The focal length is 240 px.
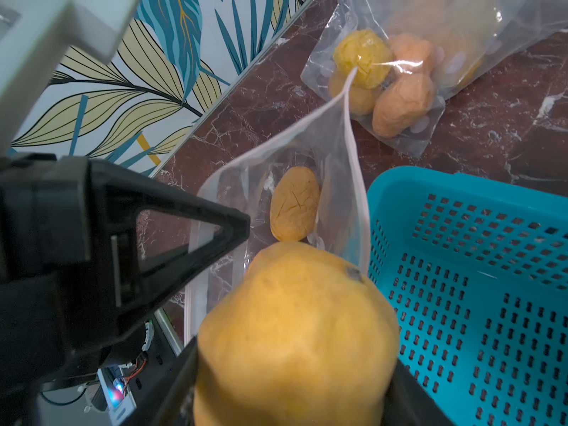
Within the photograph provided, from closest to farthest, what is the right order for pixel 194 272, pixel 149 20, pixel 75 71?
pixel 194 272, pixel 75 71, pixel 149 20

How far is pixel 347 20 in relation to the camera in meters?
0.343

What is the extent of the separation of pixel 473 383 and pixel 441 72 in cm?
31.7

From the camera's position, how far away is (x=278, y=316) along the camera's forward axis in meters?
0.071

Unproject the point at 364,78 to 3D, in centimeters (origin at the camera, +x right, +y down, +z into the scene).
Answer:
(10.2, -15.9, 30.1)

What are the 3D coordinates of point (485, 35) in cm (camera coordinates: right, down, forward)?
(21.5, -17.6, 25.3)

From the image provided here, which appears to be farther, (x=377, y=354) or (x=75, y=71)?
(x=75, y=71)

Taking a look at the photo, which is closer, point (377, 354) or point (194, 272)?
point (377, 354)

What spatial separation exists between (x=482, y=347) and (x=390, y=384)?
24.6 centimetres

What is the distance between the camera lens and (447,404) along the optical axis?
0.205ft

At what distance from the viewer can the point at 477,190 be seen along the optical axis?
0.199 m

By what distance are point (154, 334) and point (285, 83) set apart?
0.463 m

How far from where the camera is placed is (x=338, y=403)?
0.218 ft

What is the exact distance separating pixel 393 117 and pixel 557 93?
21.4 cm

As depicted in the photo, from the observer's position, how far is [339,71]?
1.127ft

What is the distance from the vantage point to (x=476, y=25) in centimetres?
25.6

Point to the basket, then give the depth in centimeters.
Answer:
[465,185], 20.3 centimeters

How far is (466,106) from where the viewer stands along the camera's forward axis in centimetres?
33.6
